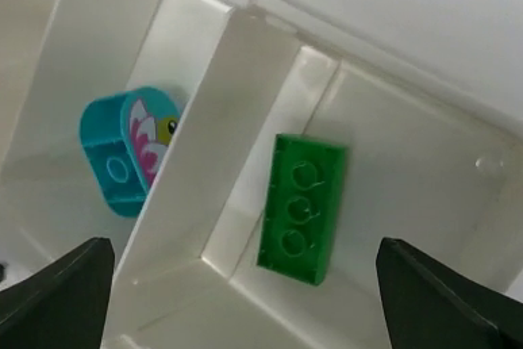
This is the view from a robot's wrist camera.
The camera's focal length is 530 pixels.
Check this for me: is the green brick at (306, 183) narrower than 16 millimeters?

no

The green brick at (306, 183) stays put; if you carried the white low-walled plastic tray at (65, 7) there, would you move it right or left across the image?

right

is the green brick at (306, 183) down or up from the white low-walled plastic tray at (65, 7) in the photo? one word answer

down

